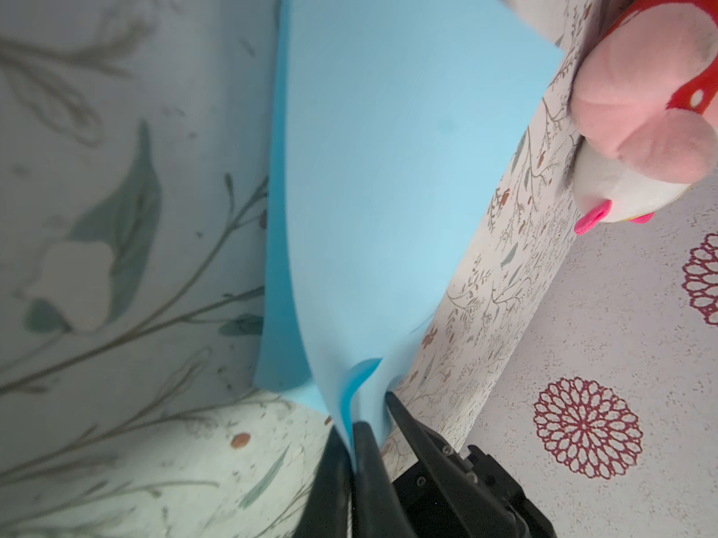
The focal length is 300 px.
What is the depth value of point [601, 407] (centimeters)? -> approx. 60.2 cm
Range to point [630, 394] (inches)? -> approx. 23.0 in
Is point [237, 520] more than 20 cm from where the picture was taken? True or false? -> false
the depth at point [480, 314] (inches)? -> approx. 10.8 in
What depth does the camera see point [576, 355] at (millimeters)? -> approx. 636 mm
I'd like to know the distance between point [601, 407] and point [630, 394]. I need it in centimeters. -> approx. 5.4 cm
